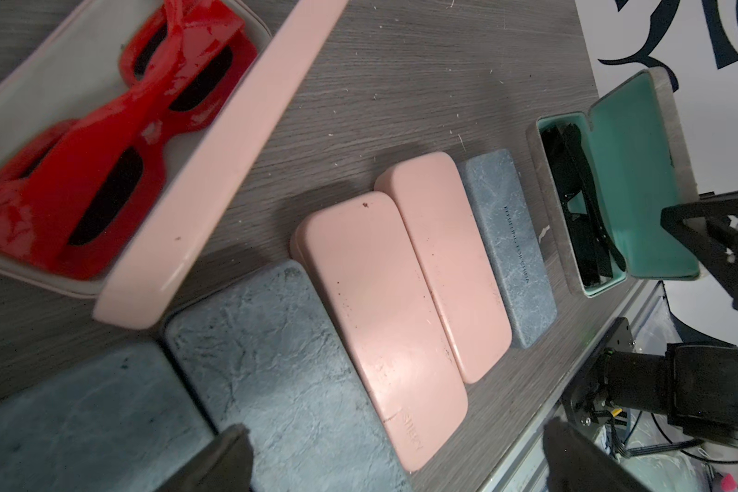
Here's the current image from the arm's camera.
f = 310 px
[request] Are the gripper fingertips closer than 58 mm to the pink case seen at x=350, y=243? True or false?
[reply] False
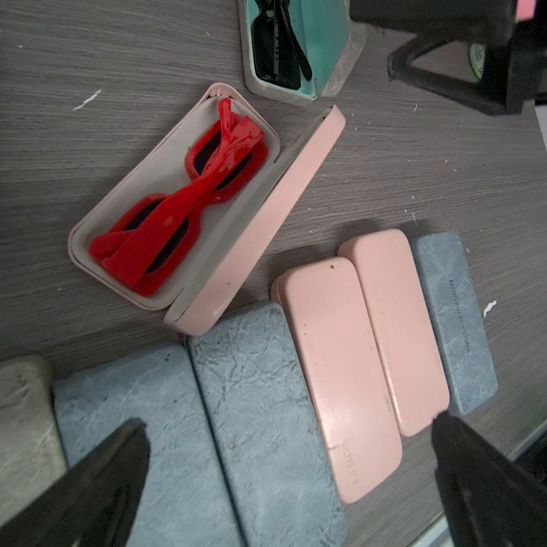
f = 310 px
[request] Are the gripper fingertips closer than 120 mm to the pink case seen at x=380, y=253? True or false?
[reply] False
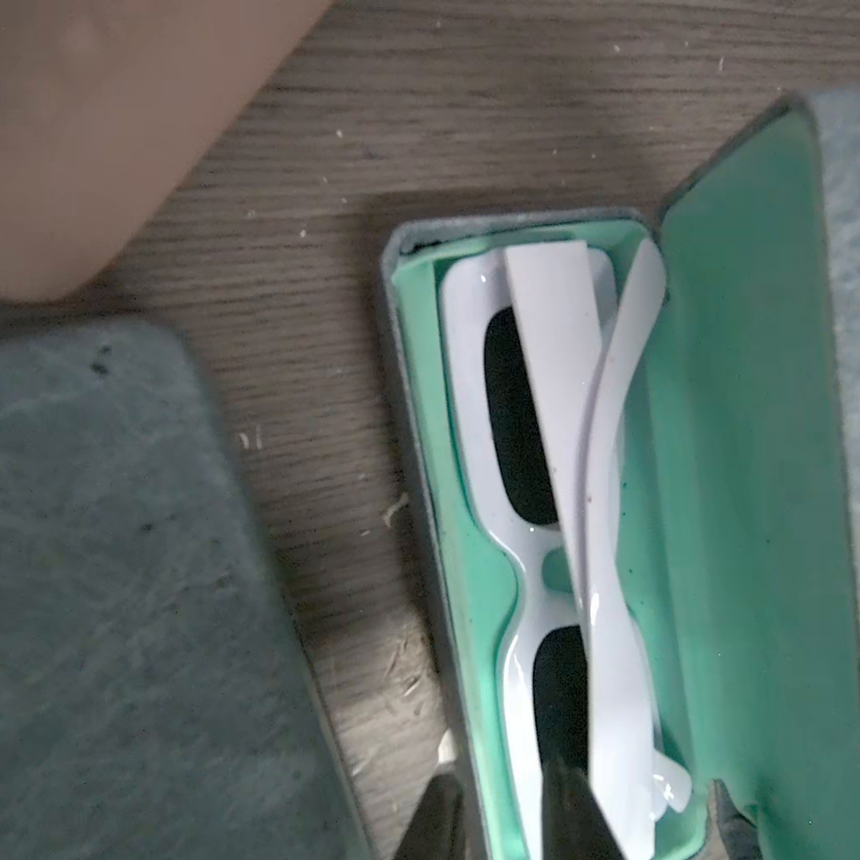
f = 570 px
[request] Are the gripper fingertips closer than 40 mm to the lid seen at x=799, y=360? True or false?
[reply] False
